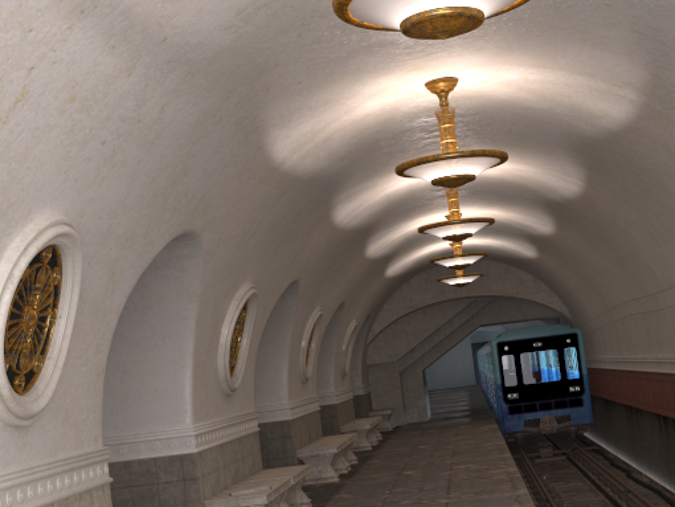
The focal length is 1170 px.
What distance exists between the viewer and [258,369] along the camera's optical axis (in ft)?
56.0

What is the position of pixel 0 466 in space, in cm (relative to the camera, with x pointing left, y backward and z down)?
(187, -657, 118)

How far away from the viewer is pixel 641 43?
8425 mm

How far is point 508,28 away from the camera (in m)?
8.85

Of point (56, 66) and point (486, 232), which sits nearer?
point (56, 66)

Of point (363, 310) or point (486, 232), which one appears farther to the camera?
point (363, 310)

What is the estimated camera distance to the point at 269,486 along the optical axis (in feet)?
37.7

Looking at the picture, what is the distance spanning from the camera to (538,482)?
70.4 ft

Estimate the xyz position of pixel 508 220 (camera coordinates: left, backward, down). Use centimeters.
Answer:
(-302, -2057, -58)

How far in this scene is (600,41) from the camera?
28.7 feet

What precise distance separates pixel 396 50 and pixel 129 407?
4363 mm

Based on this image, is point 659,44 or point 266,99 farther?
point 266,99

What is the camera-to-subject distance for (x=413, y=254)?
24557 mm

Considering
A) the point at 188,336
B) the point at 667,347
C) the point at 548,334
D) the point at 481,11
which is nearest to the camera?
the point at 481,11

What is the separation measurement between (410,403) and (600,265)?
42.5 feet

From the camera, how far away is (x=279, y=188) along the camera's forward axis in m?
11.5

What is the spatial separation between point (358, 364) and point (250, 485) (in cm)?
1676

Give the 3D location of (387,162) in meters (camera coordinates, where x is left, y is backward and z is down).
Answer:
(-0.58, -13.56, -1.05)

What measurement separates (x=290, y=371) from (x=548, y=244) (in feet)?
22.1

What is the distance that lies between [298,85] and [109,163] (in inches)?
86.5

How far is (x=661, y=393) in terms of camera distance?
18.1m

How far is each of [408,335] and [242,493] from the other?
1918 centimetres

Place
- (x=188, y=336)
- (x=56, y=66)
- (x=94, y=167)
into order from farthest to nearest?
1. (x=188, y=336)
2. (x=94, y=167)
3. (x=56, y=66)
